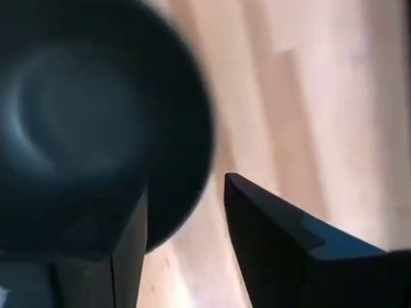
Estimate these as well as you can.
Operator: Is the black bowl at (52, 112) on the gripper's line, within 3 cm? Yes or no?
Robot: No
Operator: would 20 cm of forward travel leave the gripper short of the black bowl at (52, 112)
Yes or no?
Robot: No
